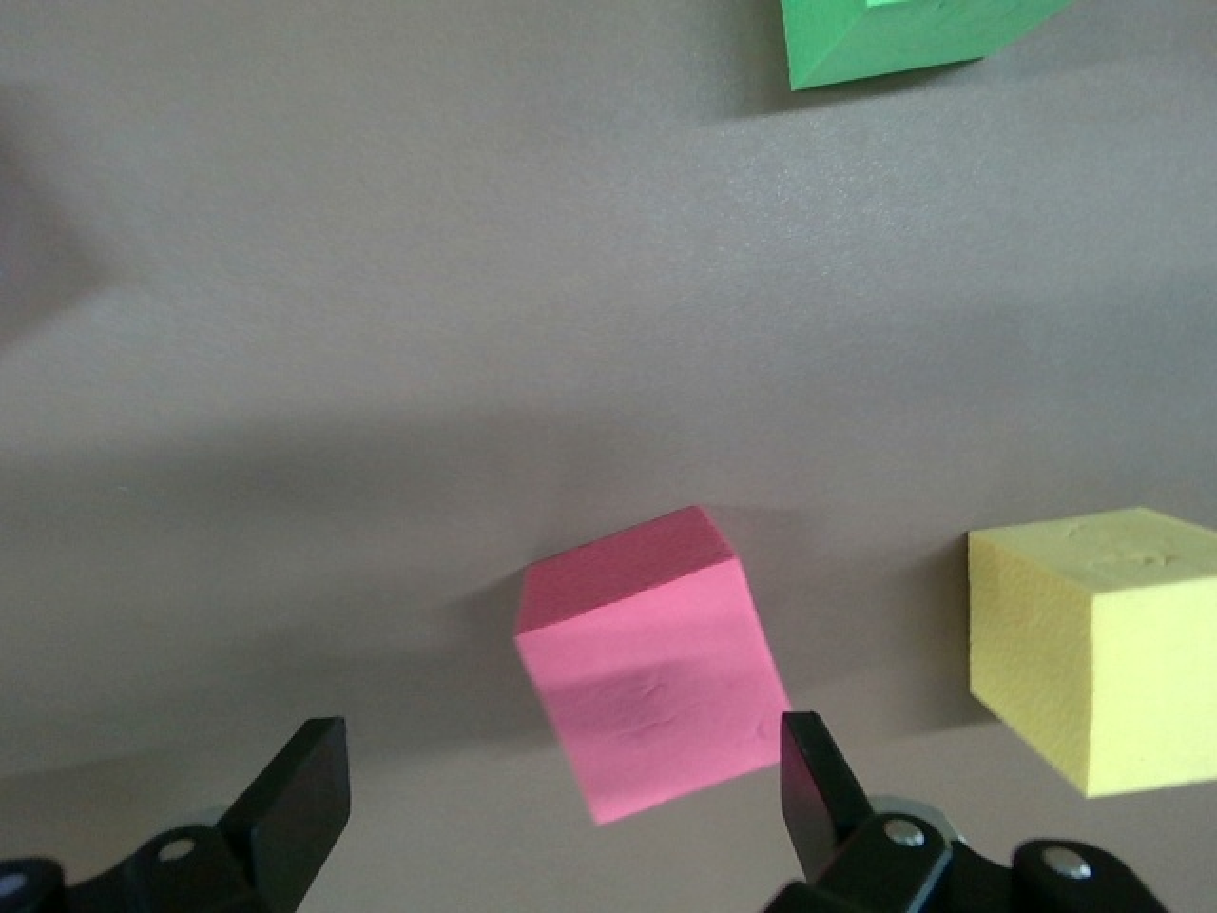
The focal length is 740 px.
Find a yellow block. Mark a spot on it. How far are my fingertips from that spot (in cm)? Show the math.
Where the fingertips would meet: pixel (564, 727), depth ~ 16.4 cm
Yellow block: pixel (1103, 638), depth ~ 19.6 cm
Forward = object depth - fingertip depth = 19.6 - 16.4 = 3.2 cm
Right of the fingertips ~ 14.2 cm
Down from the fingertips ~ -1.2 cm
Distance = sqrt(forward**2 + right**2 + down**2) = sqrt(3.2**2 + 14.2**2 + (-1.2)**2) = 14.6 cm
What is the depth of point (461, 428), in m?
0.23
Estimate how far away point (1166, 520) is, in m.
0.24
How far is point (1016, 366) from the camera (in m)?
0.24
